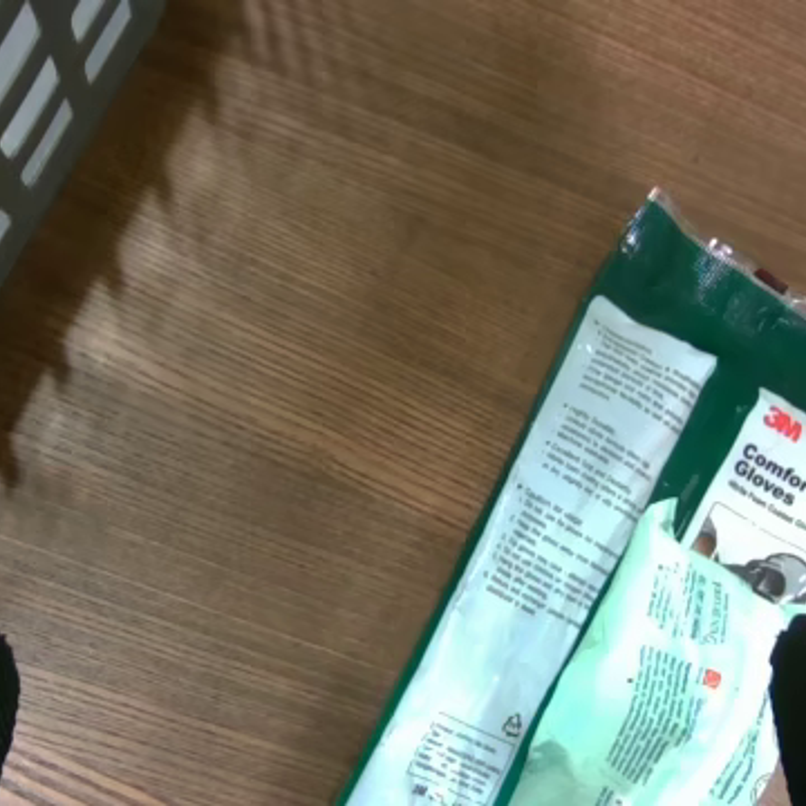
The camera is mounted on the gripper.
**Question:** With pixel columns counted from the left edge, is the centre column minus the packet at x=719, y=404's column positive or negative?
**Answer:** negative

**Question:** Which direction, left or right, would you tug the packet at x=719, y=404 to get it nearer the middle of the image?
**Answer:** left

